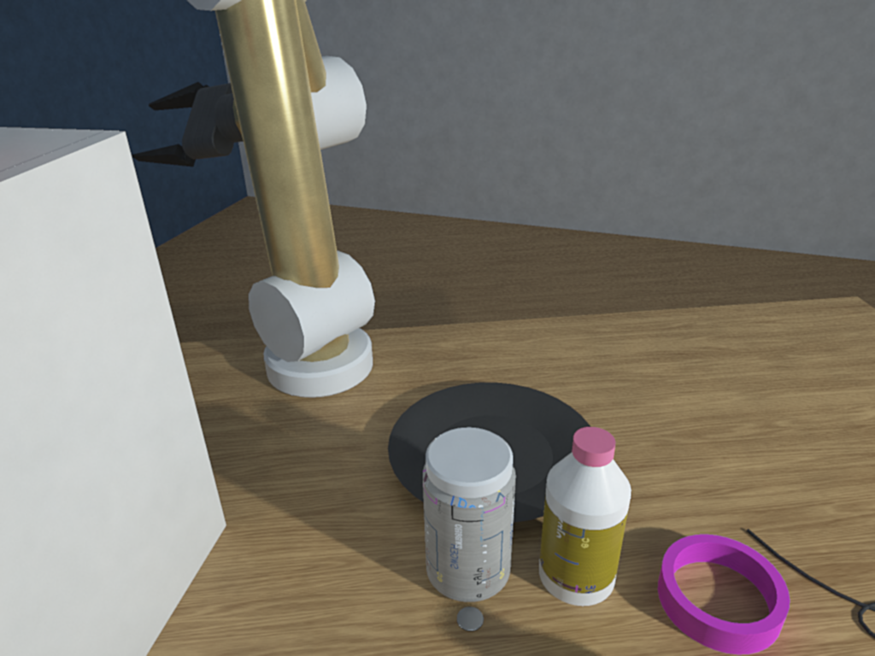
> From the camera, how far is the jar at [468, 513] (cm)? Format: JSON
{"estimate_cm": 47.0}
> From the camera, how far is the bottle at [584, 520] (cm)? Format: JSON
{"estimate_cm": 47.4}
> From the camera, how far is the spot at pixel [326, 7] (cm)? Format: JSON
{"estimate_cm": 350.1}
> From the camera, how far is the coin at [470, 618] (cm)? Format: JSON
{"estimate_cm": 51.1}
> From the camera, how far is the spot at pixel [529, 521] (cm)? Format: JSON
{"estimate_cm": 59.9}
